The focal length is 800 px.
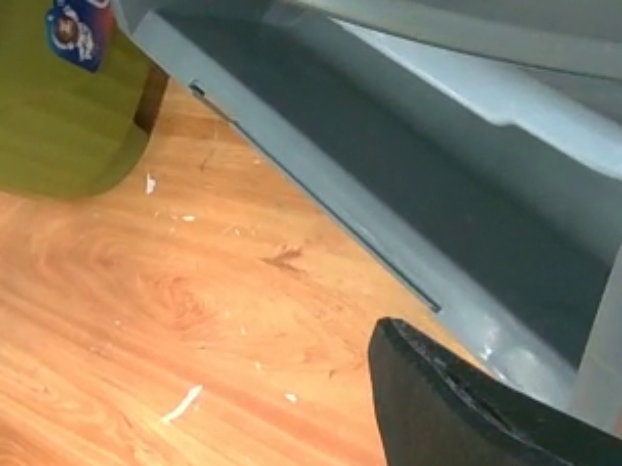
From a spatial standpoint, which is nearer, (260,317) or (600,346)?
(600,346)

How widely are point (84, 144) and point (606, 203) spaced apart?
0.27 meters

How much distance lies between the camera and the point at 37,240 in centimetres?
53.3

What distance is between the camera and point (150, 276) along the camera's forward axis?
46.8 centimetres

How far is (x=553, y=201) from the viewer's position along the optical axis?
33.9 cm

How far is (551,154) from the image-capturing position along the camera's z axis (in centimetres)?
34.9

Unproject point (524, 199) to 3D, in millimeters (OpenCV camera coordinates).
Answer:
(86, -14, 340)

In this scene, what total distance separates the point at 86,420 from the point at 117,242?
11.1cm

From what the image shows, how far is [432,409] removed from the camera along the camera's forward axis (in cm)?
11.4

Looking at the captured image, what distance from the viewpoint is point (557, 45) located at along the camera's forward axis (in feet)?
0.65

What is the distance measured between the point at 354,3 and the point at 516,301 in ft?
0.38

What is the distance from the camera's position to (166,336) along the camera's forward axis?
451 mm

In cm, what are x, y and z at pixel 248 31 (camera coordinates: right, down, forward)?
(-3.3, -10.5, 41.3)

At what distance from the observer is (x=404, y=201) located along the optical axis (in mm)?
304

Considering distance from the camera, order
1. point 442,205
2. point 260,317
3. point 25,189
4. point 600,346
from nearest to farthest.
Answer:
point 600,346 < point 442,205 < point 260,317 < point 25,189

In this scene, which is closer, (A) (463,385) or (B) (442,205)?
(A) (463,385)

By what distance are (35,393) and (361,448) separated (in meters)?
0.24

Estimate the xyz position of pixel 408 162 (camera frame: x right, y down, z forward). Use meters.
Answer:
(0.039, -0.029, 0.337)

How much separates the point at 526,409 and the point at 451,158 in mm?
264

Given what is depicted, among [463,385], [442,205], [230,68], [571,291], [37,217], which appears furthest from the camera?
[37,217]

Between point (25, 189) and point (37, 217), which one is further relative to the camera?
point (37, 217)

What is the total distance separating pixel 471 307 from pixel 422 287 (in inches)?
0.76

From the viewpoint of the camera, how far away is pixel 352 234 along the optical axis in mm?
304
